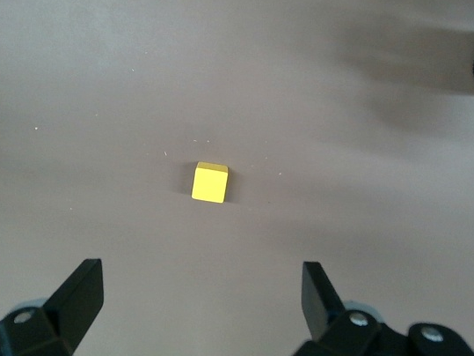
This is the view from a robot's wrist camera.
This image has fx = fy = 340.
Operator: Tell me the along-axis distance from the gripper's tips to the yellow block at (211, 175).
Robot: Something like 35.8 centimeters.
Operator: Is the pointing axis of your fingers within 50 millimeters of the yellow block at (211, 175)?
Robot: yes
